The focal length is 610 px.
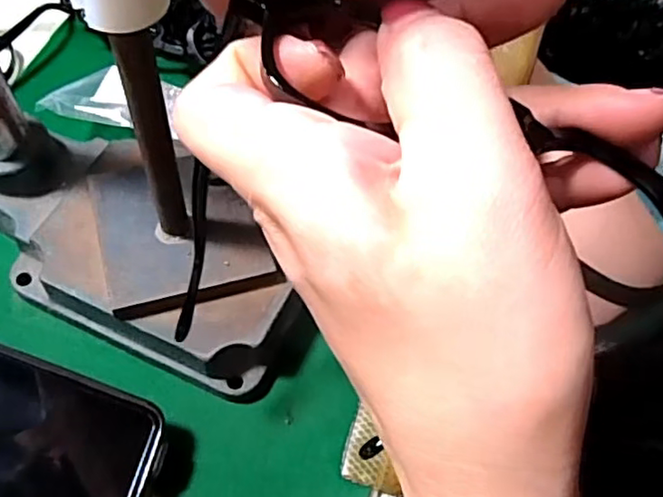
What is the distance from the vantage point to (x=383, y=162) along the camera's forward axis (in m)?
0.126

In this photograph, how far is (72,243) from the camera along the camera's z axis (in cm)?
30.0

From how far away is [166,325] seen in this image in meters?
0.284

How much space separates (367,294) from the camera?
11.8 centimetres

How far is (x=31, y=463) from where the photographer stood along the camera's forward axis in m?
0.231

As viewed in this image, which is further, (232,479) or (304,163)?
(232,479)

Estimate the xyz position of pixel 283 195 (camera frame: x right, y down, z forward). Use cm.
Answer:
(-1.0, -1.1, 12.5)

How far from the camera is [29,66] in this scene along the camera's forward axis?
400 millimetres

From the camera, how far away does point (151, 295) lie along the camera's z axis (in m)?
0.278

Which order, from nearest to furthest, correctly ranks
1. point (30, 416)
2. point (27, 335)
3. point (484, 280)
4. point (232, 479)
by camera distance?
point (484, 280)
point (30, 416)
point (232, 479)
point (27, 335)

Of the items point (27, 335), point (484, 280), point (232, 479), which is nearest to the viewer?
point (484, 280)

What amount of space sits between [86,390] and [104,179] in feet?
0.369

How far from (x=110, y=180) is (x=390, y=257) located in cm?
23.5

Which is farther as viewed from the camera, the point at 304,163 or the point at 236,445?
the point at 236,445

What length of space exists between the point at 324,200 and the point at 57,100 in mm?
277

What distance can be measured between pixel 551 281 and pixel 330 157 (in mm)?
48

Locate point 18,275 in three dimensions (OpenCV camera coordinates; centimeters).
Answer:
(-16.4, 1.5, 31.1)

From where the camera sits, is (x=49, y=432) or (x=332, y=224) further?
(x=49, y=432)

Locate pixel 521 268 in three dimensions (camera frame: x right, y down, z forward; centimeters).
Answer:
(3.4, 0.4, 11.3)

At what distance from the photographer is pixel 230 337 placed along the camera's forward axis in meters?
0.281

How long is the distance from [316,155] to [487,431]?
0.064 meters

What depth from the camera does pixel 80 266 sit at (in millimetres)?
295

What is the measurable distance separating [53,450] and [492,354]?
19.8 centimetres
